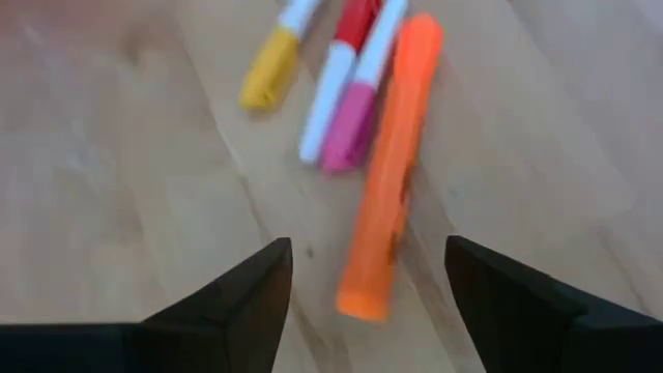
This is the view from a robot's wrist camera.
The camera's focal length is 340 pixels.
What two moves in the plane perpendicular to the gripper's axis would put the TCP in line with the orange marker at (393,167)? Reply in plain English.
Go 1.0 centimetres right and 2.3 centimetres up.
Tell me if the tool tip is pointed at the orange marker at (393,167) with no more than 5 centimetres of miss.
Yes
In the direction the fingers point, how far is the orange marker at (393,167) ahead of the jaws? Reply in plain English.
1.6 centimetres forward.
